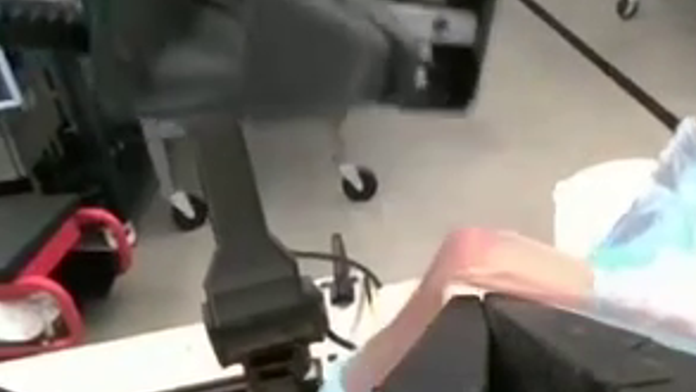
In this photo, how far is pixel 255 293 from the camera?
22.45 inches

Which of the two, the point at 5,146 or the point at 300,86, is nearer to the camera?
the point at 300,86

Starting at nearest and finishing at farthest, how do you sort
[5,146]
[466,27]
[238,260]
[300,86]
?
1. [300,86]
2. [466,27]
3. [238,260]
4. [5,146]

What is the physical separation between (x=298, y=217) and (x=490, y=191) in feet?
2.120

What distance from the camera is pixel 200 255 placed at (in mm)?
2467

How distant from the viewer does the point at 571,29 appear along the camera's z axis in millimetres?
3654

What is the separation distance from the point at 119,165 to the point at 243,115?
2724mm

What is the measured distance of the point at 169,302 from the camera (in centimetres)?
225.9

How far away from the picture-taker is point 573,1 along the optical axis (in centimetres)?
404.4

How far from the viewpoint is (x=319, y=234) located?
2.479m

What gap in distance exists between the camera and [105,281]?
2344 mm

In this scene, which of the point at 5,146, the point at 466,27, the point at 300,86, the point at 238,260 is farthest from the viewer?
the point at 5,146

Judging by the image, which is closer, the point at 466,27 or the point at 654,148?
the point at 466,27

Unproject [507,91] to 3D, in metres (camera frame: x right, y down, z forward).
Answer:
(0.674, -0.439, 3.180)

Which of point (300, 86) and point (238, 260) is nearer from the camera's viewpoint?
point (300, 86)

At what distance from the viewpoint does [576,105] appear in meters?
2.965

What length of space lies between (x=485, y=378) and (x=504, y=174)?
8.466 ft

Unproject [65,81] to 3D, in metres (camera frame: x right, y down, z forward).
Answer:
(-0.916, -0.374, 2.581)

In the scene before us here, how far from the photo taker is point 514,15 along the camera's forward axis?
3997mm

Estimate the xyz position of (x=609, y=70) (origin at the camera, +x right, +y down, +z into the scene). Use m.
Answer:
(1.118, -0.537, 3.188)

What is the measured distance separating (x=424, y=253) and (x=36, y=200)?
1128 millimetres

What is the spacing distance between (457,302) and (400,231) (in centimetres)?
231.3

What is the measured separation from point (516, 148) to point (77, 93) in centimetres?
152.3
